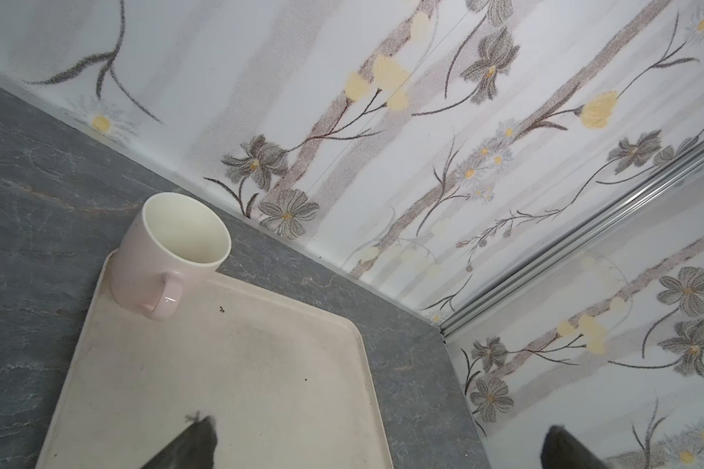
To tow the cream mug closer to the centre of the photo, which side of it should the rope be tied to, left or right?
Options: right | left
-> right
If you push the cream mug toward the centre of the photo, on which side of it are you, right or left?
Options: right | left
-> left
